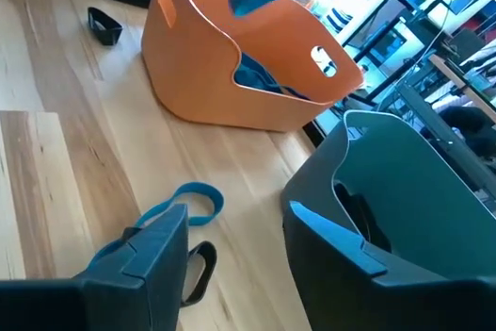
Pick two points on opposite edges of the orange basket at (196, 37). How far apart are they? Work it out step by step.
True size ≈ 28.7 cm
Opposite edges: (143, 56), (357, 67)
Size in pixels = √((357 − 143)² + (67 − 56)²) = 214 px
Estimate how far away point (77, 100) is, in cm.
29.1
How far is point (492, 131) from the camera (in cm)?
243.2
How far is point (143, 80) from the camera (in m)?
0.36
